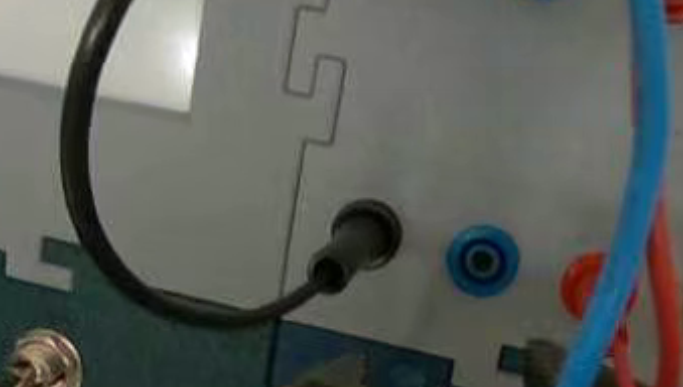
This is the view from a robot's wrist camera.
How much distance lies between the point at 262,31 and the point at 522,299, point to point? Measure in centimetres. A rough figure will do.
7 cm or so.
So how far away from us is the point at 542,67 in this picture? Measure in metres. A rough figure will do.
0.16 m, roughly.
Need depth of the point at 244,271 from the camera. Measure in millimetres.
That's 176 mm.
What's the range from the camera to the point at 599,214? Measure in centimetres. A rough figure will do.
The point at 599,214 sits about 16 cm away.
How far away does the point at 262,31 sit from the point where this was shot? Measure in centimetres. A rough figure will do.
Close to 17 cm.
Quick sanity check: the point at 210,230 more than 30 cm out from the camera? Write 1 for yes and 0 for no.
0
